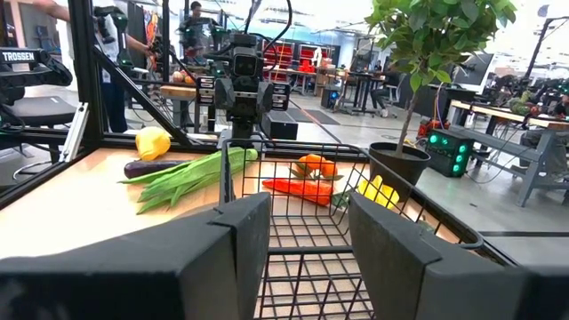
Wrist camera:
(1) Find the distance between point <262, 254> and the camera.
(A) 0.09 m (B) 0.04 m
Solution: (A) 0.09 m
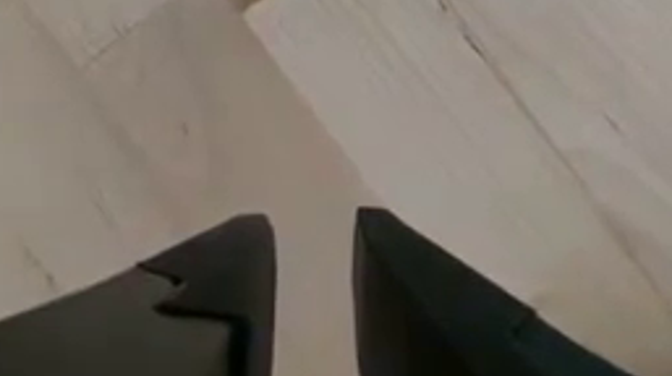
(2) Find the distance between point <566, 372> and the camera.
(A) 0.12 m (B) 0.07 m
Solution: (B) 0.07 m
